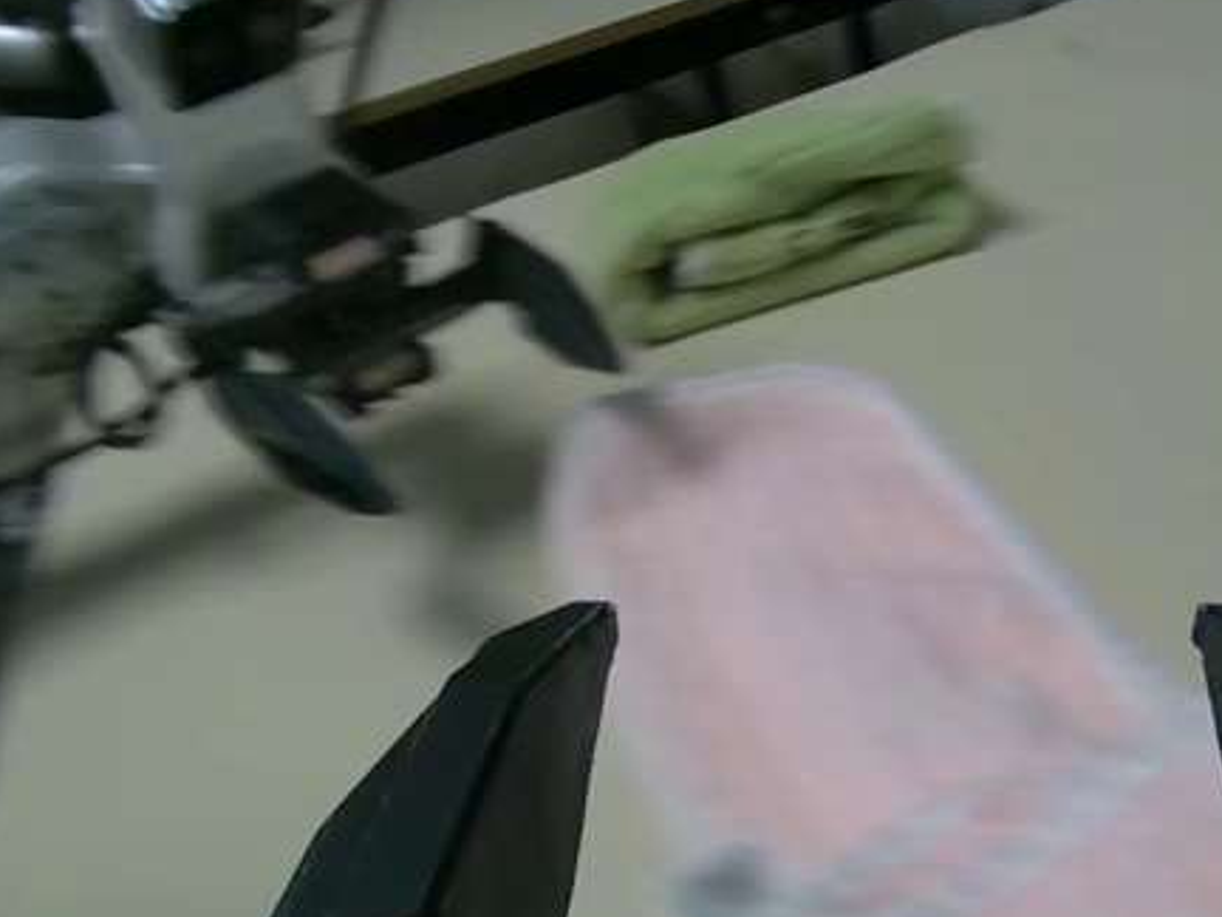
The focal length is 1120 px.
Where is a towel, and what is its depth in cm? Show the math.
Position in the image: (759, 213)
Endpoints: (600, 261), (965, 150)
Size in the image = sqrt((965 - 600)**2 + (261 - 150)**2) = 382 px
True size ~ 15.8 cm
Depth = focal length * true size / size in the image = 1120 * 15.8 / 382 = 46.3 cm
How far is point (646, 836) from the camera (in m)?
0.259
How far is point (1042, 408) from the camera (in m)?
0.370
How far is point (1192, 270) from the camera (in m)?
0.428
